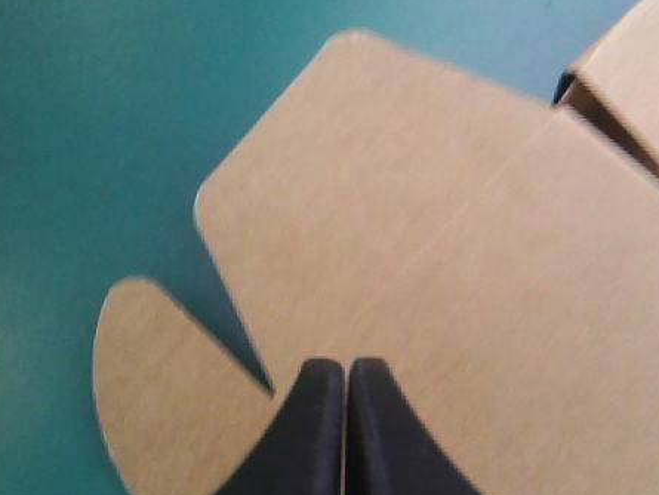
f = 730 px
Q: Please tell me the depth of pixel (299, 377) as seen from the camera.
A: Pixel (299, 377) has a depth from the camera of 11.1 centimeters.
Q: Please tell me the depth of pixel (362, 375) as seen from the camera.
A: Pixel (362, 375) has a depth from the camera of 11.0 centimeters.
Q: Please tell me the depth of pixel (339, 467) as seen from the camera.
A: Pixel (339, 467) has a depth from the camera of 9.9 centimeters.
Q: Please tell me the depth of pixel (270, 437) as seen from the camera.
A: Pixel (270, 437) has a depth from the camera of 9.3 centimeters.
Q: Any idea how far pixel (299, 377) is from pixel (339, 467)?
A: distance from pixel (299, 377) to pixel (339, 467) is roughly 1.6 centimeters
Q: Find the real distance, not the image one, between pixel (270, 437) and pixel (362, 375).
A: The distance of pixel (270, 437) from pixel (362, 375) is about 2.2 centimeters.
